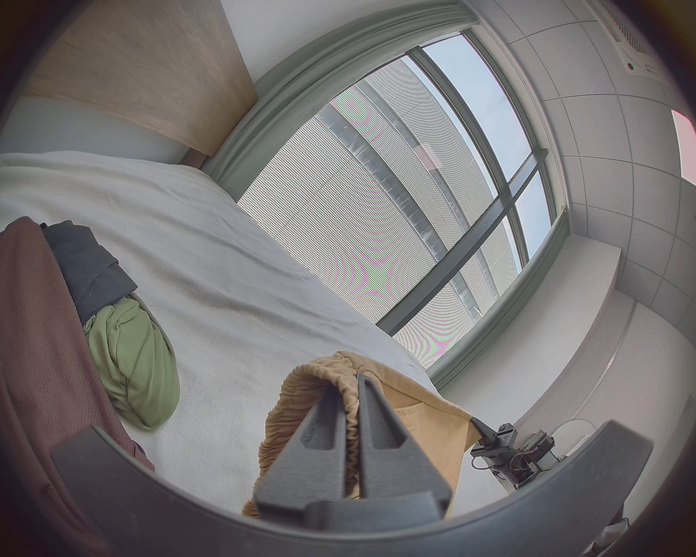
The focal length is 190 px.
**Question:** Tell me the distance from the viewpoint to the surface at column 388, row 335. (in inches) A rough figure will do. Number only.
**Answer:** 55

**Question:** How much distance separates the camera from the surface at column 465, row 150 (inches)? A rough figure will do. Number only.
**Answer:** 44

**Question:** Distance from camera: which is greater, the surface at column 193, row 178 or the surface at column 417, row 160?
**Answer:** surface at column 417, row 160

**Question:** distance the surface at column 193, row 178 and the surface at column 417, row 160
(in inches) A rough figure will do. Number only.
**Answer:** 50

